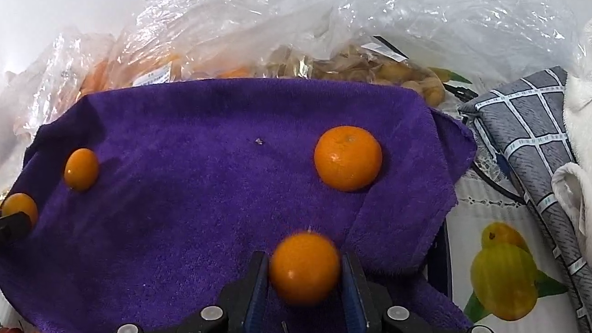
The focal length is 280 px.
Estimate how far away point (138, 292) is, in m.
0.129
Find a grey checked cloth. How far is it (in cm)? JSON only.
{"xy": [518, 119], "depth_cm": 15.3}
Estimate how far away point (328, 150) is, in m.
0.157
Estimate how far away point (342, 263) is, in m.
0.110
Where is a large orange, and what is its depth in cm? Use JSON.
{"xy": [348, 156], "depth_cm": 15.2}
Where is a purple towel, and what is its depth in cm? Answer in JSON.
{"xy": [208, 175], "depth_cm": 18.2}
